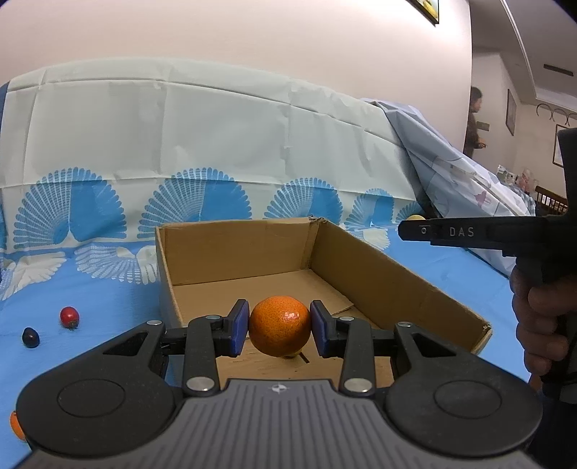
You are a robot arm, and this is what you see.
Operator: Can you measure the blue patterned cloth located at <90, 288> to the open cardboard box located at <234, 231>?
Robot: 0.275 meters
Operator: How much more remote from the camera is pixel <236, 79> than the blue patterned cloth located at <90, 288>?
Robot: 0.196 meters
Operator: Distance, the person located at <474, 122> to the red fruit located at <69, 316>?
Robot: 3.419 meters
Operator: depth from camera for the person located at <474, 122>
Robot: 2.195 meters
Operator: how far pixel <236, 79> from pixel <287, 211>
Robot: 0.373 meters
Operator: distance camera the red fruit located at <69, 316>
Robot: 0.284 meters
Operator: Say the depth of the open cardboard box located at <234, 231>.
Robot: 0.407 meters
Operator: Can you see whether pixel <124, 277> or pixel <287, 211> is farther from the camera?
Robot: pixel <287, 211>
